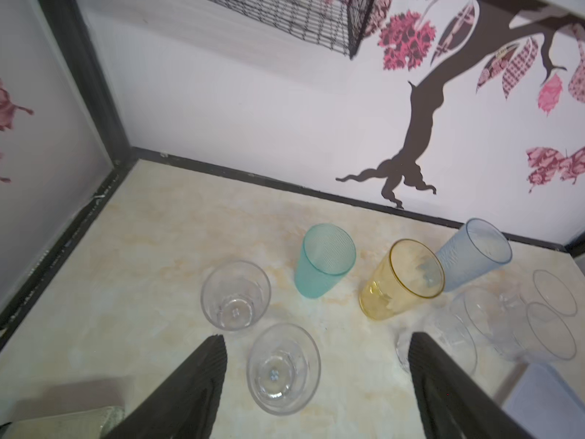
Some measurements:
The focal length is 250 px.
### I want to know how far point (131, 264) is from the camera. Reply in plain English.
The depth of point (131, 264) is 40.6 centimeters.

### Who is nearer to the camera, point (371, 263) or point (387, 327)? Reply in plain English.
In the depth comparison of point (371, 263) and point (387, 327), the closer one is point (387, 327).

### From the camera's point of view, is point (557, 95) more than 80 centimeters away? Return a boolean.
false

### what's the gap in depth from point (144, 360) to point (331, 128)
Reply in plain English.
The extra depth of point (331, 128) over point (144, 360) is 13.7 centimeters.

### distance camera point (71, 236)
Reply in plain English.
The estimated depth of point (71, 236) from the camera is 44.9 centimeters.

